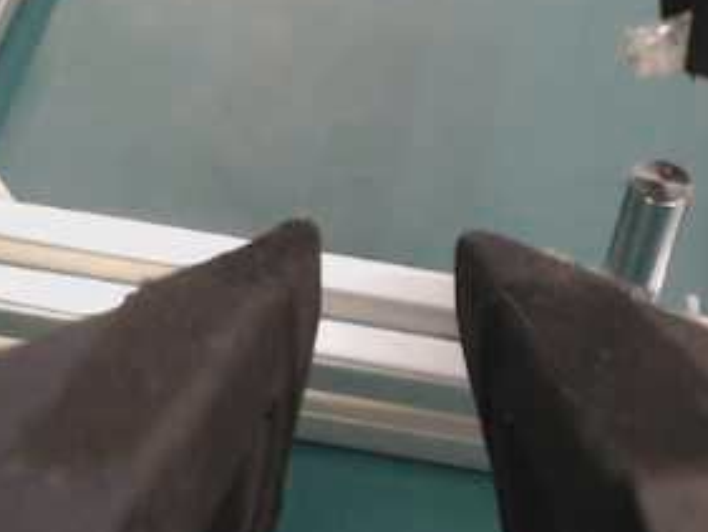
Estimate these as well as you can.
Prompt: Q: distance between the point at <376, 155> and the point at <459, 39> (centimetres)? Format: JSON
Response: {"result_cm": 5.3}

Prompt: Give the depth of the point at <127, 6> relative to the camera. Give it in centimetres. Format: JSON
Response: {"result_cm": 44.7}

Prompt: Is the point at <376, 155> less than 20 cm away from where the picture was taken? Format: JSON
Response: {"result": false}

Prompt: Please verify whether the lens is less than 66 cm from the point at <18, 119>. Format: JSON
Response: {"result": true}

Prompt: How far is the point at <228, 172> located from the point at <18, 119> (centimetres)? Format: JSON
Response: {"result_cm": 5.7}

